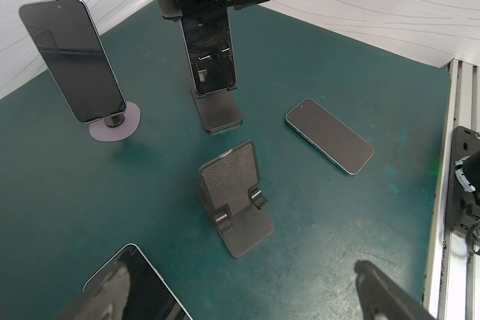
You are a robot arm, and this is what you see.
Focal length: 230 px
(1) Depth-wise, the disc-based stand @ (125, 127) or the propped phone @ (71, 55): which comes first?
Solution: The closer one is the propped phone.
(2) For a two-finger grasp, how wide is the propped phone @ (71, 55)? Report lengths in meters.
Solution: I'd estimate 0.072 m.
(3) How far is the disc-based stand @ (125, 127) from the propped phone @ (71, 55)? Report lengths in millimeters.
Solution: I get 131 mm.
